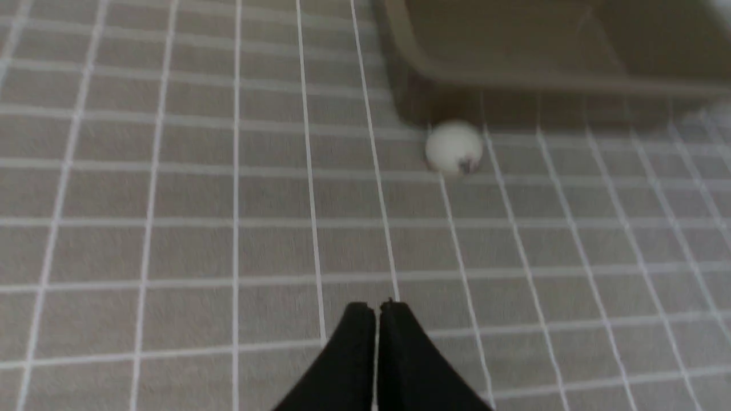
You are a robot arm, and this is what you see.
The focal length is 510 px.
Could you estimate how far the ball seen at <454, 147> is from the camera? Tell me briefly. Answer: The ball seen at <454, 147> has a depth from the camera of 36 cm.
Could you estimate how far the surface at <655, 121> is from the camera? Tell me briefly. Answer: The surface at <655, 121> has a depth from the camera of 44 cm.
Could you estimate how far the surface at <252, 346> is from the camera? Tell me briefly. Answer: The surface at <252, 346> has a depth from the camera of 27 cm.
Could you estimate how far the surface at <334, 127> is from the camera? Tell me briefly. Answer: The surface at <334, 127> has a depth from the camera of 35 cm.
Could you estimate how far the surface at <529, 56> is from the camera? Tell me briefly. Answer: The surface at <529, 56> has a depth from the camera of 46 cm.
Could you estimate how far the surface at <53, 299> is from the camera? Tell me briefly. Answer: The surface at <53, 299> has a depth from the camera of 25 cm.
